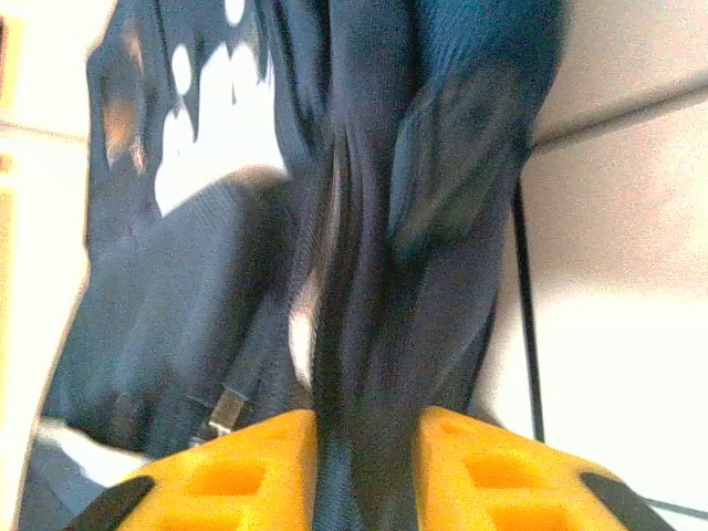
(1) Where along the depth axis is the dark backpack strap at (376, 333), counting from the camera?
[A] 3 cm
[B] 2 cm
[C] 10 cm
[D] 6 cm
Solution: [C]
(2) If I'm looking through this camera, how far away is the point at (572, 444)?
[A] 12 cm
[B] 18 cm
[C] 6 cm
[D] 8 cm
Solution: [A]
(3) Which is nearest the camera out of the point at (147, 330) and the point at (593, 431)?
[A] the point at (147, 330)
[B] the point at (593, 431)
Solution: [B]
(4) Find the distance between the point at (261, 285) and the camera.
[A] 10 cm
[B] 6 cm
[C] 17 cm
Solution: [C]
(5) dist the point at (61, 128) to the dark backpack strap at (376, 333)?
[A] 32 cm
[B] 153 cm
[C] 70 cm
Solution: [C]
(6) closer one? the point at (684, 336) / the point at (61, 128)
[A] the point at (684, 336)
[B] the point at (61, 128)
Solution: [A]
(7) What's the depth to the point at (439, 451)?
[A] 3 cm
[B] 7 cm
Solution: [B]
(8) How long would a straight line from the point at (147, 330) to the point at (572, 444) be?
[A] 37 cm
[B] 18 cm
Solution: [B]
